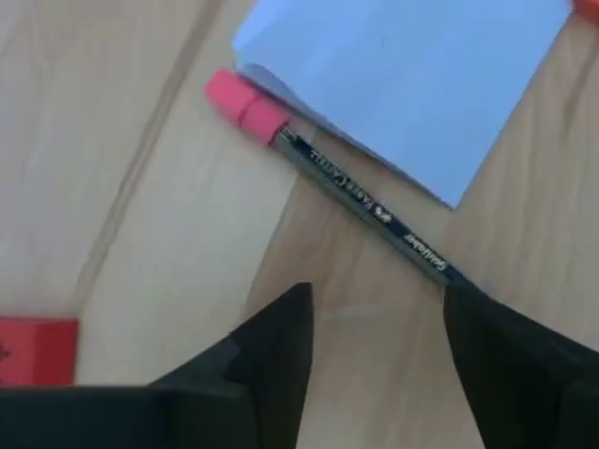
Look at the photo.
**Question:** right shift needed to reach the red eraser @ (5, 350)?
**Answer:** nope

